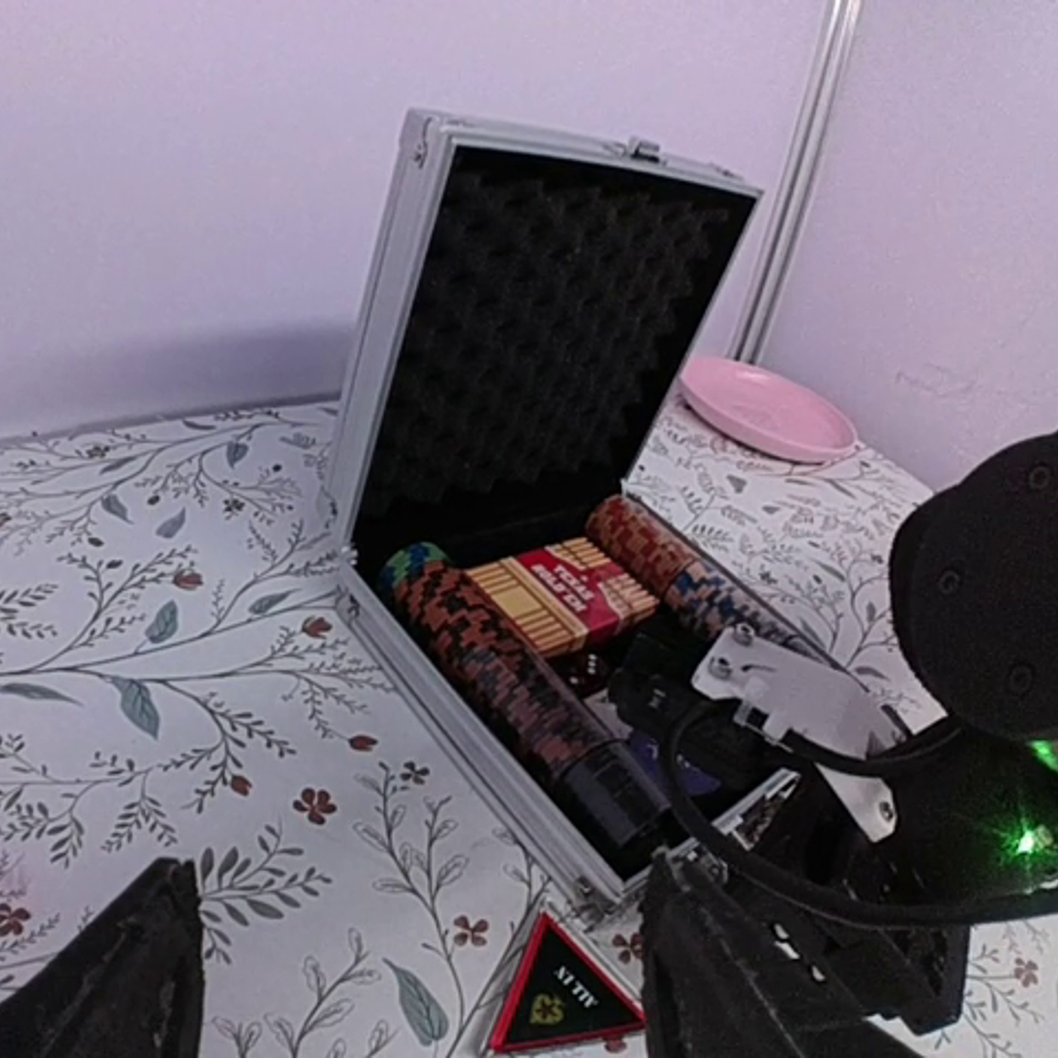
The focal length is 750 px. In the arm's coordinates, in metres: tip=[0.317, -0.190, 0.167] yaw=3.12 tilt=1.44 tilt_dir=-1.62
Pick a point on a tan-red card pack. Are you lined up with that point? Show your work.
Tan-red card pack: pixel (558, 596)
Spot straight below the gripper: below the image
Error right in the image ≈ 0.094 m
Error up in the image ≈ 0.245 m
Image right, in the arm's axes = (cos(yaw), sin(yaw)) = (cos(3.12), sin(3.12)) = (-1.000, 0.022)
Image up, in the arm's axes = (-sin(yaw), cos(yaw)) = (-0.022, -1.000)
Move = error right * image right + error up * image up = 0.094 * (-1.000, 0.022) + 0.245 * (-0.022, -1.000) = (-0.099, -0.243) m
New position = tip + move = (0.317, -0.190) + (-0.099, -0.243) = (0.218, -0.433) m
Length of the move = sqrt((-0.099)^2 + (-0.243)^2) = 0.262 m
Lined up (within 0.02 m)? 0.262 >= 0.02, so no
